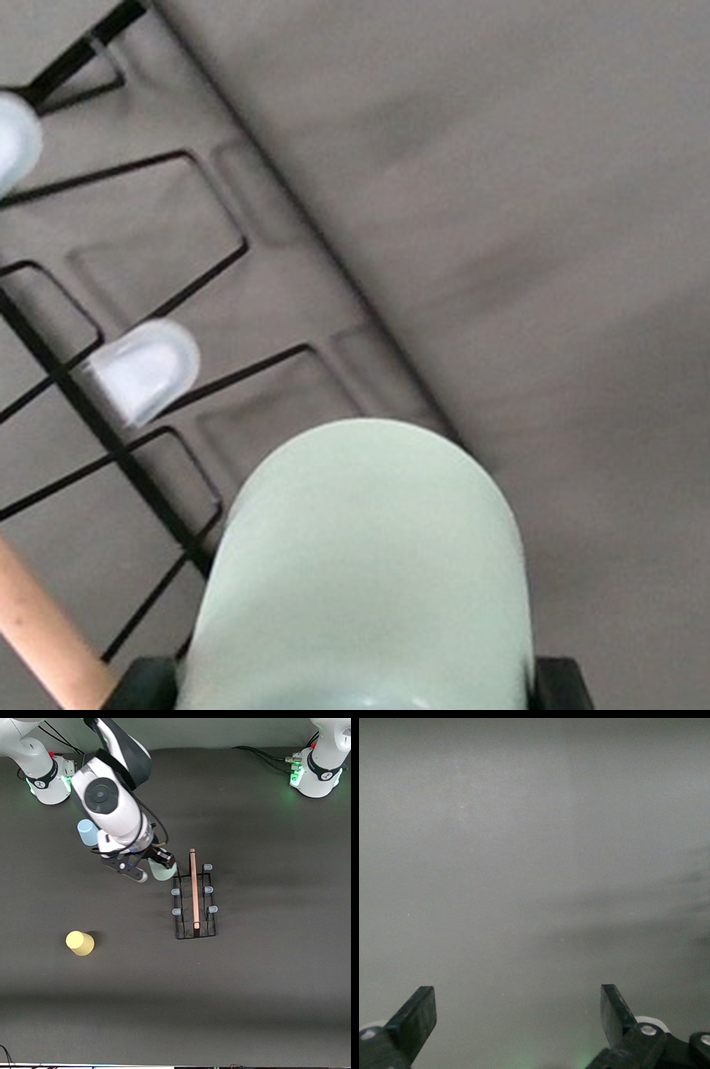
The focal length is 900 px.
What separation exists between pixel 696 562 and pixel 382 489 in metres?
0.243

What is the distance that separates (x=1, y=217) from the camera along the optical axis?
0.376m

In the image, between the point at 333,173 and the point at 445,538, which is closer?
the point at 445,538

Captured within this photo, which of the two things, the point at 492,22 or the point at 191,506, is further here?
the point at 191,506

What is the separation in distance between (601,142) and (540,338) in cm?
7.7

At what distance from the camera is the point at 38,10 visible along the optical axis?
35.1 cm

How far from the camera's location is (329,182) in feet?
1.150

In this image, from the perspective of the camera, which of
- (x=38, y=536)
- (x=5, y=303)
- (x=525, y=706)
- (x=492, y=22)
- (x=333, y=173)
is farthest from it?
(x=38, y=536)

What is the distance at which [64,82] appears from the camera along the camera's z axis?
0.356 meters

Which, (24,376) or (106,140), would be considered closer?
(106,140)

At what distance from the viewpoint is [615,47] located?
32.0 centimetres

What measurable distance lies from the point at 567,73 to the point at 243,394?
0.586 ft

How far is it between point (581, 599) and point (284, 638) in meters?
0.280

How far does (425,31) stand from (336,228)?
80mm

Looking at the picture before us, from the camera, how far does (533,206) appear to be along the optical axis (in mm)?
340

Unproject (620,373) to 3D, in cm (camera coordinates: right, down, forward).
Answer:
(10.5, 0.7, 35.1)

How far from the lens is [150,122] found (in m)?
0.356

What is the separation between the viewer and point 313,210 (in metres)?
0.354

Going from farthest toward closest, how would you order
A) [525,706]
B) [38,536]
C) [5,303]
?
[38,536] > [5,303] > [525,706]

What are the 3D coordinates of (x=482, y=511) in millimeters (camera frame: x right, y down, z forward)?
(27, 32, 185)

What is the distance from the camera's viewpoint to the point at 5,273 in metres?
0.382

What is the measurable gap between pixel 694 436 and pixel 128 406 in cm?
23.4

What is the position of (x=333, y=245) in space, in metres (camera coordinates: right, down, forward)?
(-0.008, -0.043, 0.356)
